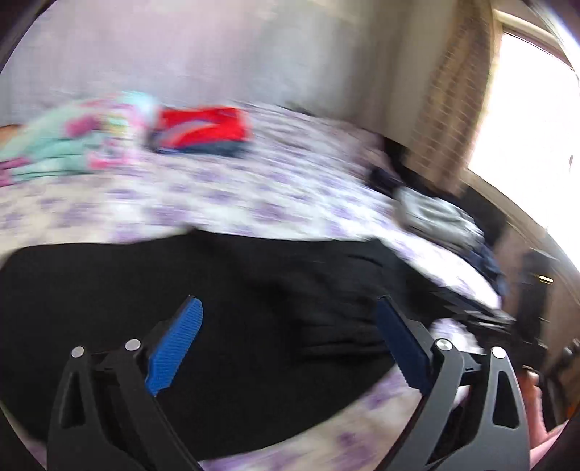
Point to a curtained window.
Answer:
[525, 108]

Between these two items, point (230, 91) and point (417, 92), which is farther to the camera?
point (417, 92)

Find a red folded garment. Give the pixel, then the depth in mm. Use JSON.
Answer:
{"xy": [206, 130], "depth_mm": 473}

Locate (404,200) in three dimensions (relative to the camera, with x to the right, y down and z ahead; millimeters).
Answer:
(320, -104, 554)

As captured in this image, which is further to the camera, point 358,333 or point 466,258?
point 466,258

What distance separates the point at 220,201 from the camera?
350mm

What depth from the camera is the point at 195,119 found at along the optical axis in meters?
0.49

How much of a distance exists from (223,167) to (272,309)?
1.201 ft

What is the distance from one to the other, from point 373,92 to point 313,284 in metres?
1.08

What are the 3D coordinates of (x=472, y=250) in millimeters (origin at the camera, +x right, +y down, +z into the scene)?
(510, 33, 464)

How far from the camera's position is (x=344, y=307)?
9.20 inches

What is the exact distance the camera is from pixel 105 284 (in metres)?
0.15

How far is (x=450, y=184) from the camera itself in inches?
29.24

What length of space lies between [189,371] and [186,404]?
0.03 metres

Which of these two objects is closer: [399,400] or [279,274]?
[399,400]

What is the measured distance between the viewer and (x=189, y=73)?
55.7 centimetres

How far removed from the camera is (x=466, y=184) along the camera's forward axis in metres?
0.72

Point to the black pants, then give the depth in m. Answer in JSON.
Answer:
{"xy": [217, 326], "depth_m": 0.174}

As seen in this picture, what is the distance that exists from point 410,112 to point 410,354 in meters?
1.19

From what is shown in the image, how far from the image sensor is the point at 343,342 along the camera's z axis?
0.20 meters
